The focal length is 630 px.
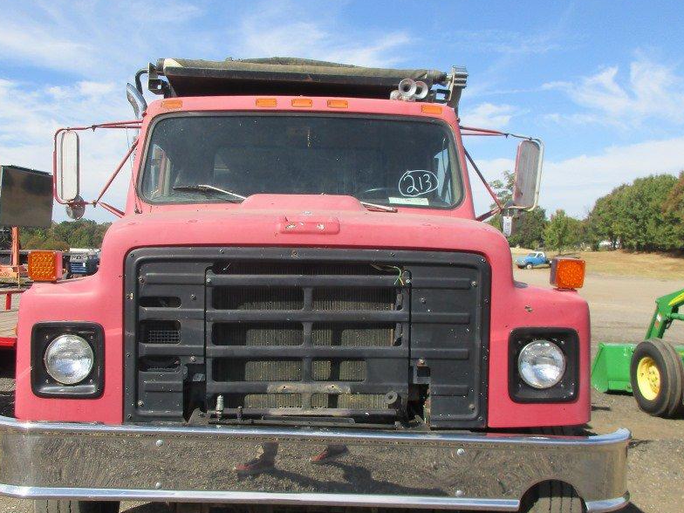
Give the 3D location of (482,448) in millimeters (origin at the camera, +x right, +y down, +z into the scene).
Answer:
(535, 729, 2416)

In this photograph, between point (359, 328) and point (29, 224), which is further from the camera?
point (29, 224)

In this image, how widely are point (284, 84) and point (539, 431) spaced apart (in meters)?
2.76

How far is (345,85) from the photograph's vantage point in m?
4.38

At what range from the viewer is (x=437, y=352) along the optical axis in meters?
2.67

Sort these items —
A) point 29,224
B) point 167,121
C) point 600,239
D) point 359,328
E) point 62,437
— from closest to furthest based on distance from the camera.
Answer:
point 62,437 → point 359,328 → point 167,121 → point 29,224 → point 600,239

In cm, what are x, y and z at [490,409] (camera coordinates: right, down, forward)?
(62, 65, 268)

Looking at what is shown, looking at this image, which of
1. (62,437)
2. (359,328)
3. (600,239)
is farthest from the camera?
(600,239)

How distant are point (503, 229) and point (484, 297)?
1.71 m

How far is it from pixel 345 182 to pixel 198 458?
193cm

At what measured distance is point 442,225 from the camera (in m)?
2.82

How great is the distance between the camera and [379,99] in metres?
4.34

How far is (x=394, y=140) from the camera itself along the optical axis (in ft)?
12.7

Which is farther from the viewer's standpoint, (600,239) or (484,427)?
(600,239)

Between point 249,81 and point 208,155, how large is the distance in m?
0.81

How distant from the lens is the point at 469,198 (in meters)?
3.80

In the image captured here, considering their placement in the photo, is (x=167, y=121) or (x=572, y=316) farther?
(x=167, y=121)

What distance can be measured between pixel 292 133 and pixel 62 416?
2.07 m

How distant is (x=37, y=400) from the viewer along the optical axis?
249 centimetres

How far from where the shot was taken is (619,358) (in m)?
7.14

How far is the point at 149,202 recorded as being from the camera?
11.5 feet

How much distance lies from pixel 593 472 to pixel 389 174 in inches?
77.7

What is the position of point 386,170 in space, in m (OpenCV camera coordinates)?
(0.26, -0.51, 3.81)
